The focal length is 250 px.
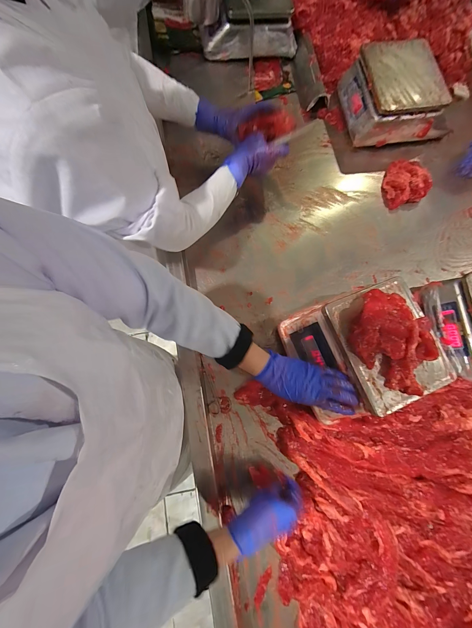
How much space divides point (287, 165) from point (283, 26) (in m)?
0.411

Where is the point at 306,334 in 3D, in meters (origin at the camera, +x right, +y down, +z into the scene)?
(0.140, 0.041, 0.501)

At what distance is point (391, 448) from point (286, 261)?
0.458 meters

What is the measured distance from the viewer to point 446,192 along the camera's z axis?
0.705 metres

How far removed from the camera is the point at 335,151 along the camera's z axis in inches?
29.75

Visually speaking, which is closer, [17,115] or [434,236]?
[17,115]

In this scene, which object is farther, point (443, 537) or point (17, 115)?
point (443, 537)

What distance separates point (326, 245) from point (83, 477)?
2.170ft

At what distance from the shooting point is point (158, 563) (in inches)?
13.10

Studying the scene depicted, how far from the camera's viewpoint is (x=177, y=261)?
575mm

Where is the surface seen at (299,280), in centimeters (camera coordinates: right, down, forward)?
(15.9, -8.3, 62.7)

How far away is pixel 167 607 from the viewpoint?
0.310 metres

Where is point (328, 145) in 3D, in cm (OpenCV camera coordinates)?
(26.7, -48.7, 73.0)

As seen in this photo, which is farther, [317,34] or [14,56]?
[317,34]

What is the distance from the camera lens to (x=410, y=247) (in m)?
0.661

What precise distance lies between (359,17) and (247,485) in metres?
1.251

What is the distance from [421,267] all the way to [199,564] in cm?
76.9

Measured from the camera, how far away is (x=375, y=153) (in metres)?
0.734

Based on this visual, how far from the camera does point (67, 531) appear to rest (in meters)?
0.159

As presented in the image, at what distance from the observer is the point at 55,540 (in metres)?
0.151

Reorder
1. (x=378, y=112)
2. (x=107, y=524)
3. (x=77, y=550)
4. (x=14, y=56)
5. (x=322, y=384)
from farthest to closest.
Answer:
(x=378, y=112) > (x=322, y=384) > (x=14, y=56) > (x=107, y=524) > (x=77, y=550)

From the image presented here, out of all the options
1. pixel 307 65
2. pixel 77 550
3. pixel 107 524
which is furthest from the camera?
pixel 307 65

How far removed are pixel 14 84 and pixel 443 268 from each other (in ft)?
2.824
